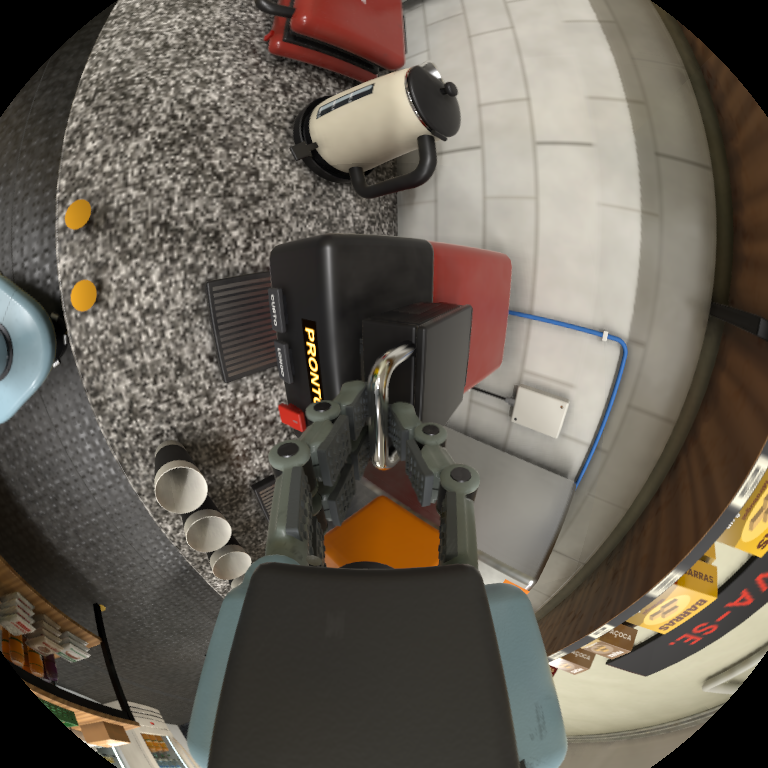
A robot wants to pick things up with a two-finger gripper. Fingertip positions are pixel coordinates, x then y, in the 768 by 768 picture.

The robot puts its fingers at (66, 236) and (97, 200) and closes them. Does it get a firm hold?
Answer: Yes

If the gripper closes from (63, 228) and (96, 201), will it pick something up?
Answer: Yes

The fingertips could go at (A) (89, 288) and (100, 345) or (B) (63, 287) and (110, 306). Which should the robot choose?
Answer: B

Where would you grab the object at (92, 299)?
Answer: [[86, 318], [88, 271]]

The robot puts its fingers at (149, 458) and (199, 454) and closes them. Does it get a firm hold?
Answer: Yes

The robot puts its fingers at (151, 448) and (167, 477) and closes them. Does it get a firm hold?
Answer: Yes

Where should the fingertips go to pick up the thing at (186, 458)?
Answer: [[144, 464], [199, 450]]

